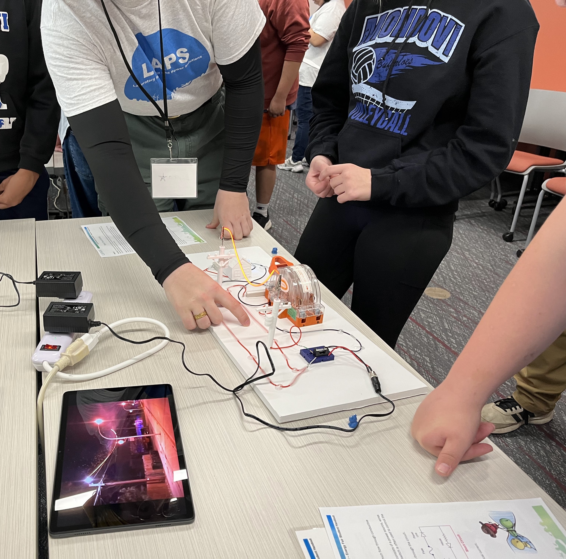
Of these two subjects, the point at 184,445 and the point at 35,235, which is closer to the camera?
the point at 184,445

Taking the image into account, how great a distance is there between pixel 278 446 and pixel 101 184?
25.9 inches

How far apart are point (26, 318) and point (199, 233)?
52 centimetres

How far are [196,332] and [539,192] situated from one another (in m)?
3.45

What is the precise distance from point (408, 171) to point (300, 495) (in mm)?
720

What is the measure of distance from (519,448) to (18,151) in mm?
1904

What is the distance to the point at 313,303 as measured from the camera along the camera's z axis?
946mm

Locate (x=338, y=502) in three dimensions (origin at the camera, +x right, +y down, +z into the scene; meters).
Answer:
(0.07, 0.27, 0.60)

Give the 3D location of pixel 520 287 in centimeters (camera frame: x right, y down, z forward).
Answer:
(28, 1, 58)

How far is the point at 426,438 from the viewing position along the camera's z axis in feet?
2.12

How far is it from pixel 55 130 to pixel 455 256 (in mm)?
2348

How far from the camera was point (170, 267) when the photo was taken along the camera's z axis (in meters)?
0.94

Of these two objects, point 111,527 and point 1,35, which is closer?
point 111,527

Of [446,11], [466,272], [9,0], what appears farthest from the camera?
[466,272]

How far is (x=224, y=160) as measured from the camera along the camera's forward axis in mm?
1318

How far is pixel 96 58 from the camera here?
1.03m

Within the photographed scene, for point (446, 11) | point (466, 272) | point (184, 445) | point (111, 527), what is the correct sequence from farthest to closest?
point (466, 272)
point (446, 11)
point (184, 445)
point (111, 527)

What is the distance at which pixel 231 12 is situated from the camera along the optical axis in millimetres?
1115

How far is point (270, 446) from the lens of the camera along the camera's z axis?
2.20 feet

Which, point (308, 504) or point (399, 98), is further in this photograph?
point (399, 98)

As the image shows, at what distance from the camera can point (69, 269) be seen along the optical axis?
3.65 feet

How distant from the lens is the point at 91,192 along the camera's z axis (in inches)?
62.7

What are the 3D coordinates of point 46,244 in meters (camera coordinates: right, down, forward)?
(-0.60, -0.09, 1.24)
